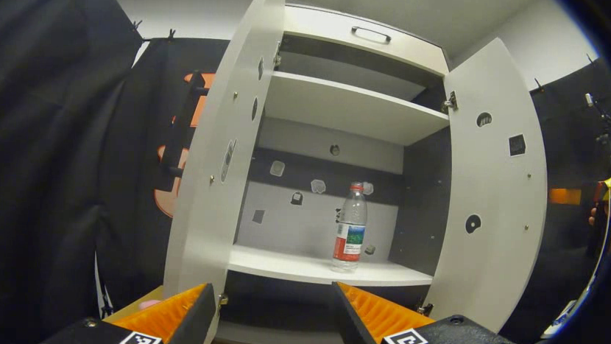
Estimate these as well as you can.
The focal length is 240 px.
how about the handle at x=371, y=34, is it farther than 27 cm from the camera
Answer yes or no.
yes

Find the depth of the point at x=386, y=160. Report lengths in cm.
83.2 cm

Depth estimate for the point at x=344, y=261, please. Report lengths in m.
0.533 m

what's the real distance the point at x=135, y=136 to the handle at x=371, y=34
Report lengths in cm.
98.2 cm

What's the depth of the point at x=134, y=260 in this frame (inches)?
31.2 in

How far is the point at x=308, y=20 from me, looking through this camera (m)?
0.507 m

